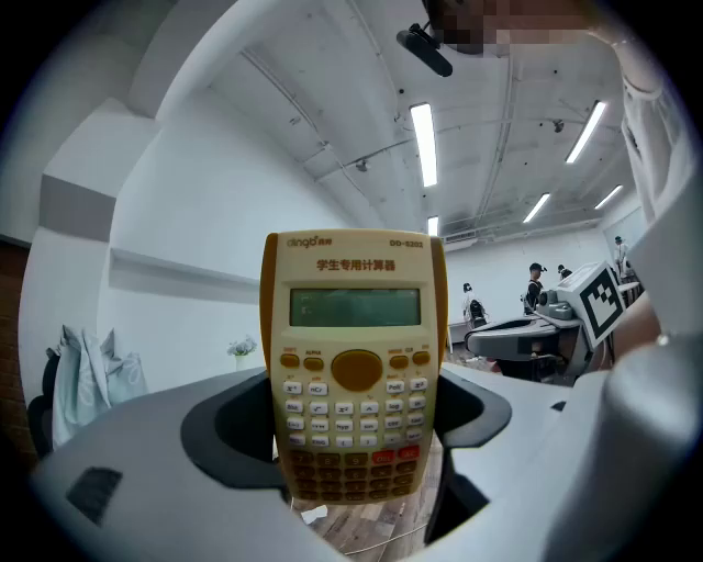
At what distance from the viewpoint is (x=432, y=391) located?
0.241ft

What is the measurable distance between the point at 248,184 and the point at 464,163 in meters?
3.48

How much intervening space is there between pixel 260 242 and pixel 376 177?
2439mm

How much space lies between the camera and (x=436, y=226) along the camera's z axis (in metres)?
3.68

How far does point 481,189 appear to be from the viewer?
3.00 m

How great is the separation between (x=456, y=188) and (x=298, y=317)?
4348 millimetres

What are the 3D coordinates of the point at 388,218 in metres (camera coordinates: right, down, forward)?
(0.941, -1.593, 4.065)

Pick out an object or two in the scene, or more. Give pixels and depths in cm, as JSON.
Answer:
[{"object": "calculator", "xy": [355, 373], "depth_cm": 7.5}]

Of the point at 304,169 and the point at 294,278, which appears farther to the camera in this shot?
the point at 304,169

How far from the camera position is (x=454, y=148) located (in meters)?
2.06

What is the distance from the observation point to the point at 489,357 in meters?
0.15

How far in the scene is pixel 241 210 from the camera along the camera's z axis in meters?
1.08

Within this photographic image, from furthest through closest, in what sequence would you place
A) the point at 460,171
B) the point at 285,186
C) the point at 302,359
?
1. the point at 460,171
2. the point at 285,186
3. the point at 302,359

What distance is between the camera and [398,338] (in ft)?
0.26

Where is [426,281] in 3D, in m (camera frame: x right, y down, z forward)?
(0.039, 0.000, 0.082)

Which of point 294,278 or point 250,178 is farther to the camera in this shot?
point 250,178

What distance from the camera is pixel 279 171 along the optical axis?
5.141 feet

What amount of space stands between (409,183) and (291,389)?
370.1 centimetres
